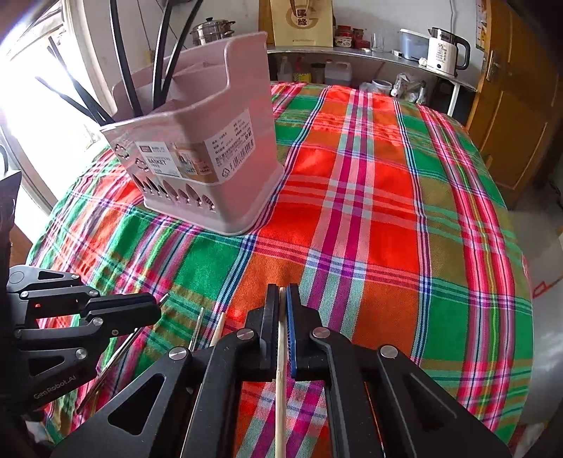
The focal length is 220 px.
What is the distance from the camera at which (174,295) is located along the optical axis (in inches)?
5.95

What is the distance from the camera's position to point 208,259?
166mm

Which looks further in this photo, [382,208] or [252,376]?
[382,208]

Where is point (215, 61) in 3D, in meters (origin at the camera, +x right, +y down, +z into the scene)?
(-0.057, -0.154, 0.138)

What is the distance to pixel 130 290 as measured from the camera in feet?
0.510

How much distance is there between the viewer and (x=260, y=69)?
0.388 ft

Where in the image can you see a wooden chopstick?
(280, 387)

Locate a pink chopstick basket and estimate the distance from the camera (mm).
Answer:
(210,169), 125 mm

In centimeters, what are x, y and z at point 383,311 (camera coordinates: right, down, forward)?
(6.9, 5.0, 12.6)

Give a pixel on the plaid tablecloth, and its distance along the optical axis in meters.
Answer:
(369, 197), 0.182 meters

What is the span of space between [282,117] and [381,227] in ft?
0.738

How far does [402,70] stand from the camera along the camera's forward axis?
0.826 metres

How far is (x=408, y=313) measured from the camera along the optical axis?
0.121 m

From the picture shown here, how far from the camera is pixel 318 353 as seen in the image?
70 millimetres

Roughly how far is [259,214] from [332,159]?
0.103 metres

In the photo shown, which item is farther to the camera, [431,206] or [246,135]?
[431,206]

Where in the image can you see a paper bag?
(301, 21)

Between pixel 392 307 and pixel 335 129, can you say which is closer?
pixel 392 307

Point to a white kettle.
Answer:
(445, 53)

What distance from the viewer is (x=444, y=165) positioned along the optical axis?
0.206 meters

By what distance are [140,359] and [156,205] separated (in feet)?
0.500

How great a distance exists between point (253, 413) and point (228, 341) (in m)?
0.077
